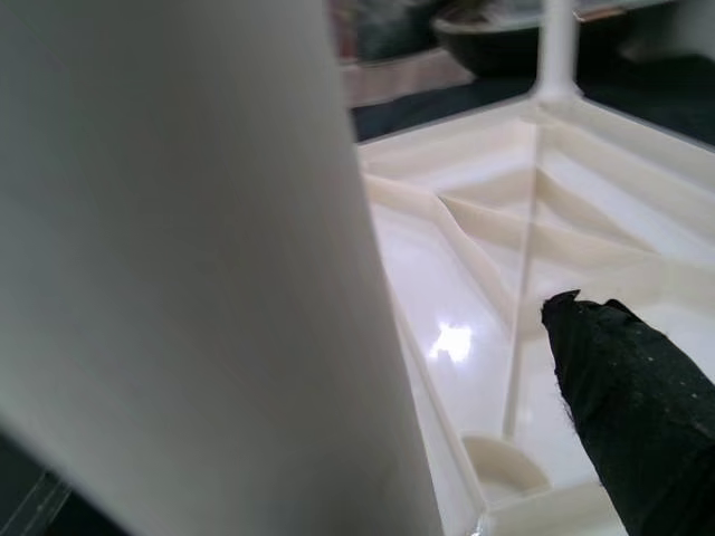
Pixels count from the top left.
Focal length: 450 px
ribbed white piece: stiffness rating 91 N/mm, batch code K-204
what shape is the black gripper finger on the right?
It's long and tapers to a blunt, ragged tip.
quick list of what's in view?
ribbed white piece, upright white post, big blurry pale object, black gripper finger, dark bowl
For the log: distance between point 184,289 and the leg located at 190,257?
About 0.4 centimeters
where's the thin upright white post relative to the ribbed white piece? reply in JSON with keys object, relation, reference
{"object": "upright white post", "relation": "on the far corner of", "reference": "ribbed white piece"}
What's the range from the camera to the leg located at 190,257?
About 4.7 centimeters
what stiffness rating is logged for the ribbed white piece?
Its logged stiffness rating is 91 N/mm.
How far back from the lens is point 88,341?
About 4.8 centimeters
